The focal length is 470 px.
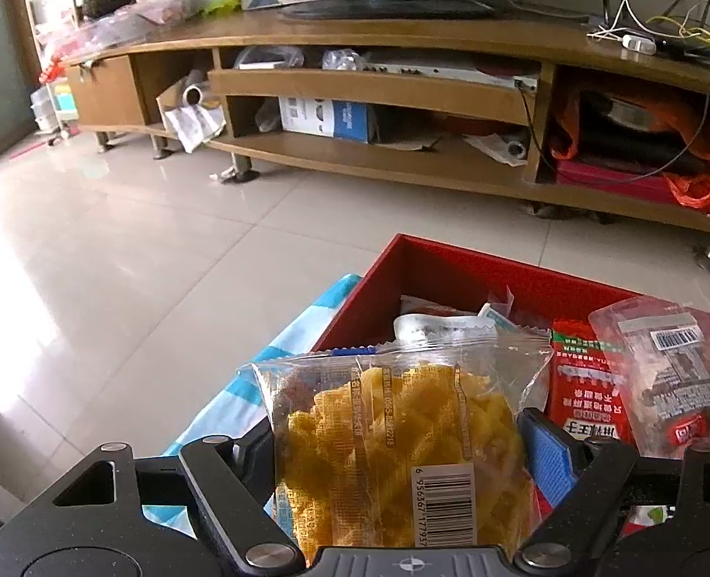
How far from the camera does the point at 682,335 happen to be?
0.248 m

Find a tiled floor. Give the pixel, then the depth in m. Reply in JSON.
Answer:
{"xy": [129, 247], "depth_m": 1.022}

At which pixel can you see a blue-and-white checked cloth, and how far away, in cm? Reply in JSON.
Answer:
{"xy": [312, 318], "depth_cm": 40.4}

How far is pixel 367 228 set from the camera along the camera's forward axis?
0.949 meters

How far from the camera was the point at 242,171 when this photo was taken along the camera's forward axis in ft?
3.727

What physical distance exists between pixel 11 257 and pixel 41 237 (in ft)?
0.377

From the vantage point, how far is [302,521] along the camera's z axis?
116 millimetres

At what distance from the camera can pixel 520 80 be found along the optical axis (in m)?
0.677

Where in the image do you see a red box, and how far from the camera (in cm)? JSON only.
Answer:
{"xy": [461, 268], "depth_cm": 35.2}

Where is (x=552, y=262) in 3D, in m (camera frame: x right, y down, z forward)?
(0.366, -0.052, 0.820)

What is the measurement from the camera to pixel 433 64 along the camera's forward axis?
741 millimetres

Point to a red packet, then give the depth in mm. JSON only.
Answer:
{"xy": [586, 387], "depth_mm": 273}

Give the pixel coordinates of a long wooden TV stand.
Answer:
(414,47)

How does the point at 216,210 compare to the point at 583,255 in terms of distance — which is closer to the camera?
the point at 583,255

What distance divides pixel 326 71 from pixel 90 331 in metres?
0.675

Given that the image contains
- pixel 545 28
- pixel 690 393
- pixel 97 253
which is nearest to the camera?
pixel 690 393

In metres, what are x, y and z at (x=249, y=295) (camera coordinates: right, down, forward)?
(-0.194, 0.012, 0.849)

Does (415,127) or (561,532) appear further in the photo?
(415,127)

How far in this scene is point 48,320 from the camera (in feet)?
2.861

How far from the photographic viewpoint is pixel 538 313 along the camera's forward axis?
337 mm

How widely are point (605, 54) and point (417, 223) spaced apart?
495 millimetres

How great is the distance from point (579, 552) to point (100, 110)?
167.0cm
